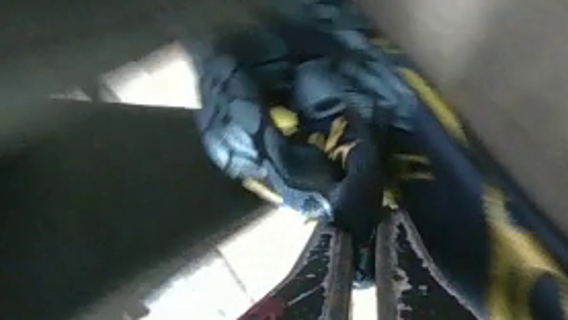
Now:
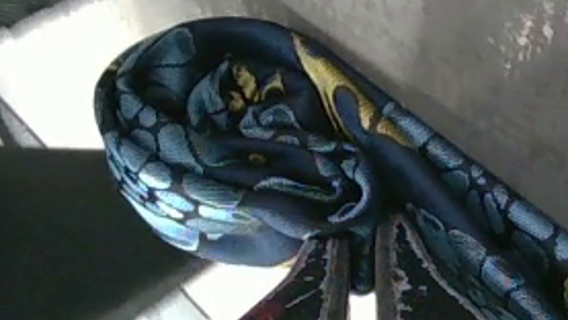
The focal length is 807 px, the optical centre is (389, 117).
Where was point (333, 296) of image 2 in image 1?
on the gripper
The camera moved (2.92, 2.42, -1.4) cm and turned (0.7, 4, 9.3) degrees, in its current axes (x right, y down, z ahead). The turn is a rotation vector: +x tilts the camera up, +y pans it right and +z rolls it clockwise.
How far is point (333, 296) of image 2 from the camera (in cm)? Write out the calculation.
Match in image 1: it moves with the camera, so can't triangulate
Depth by eye: about 10.3 cm
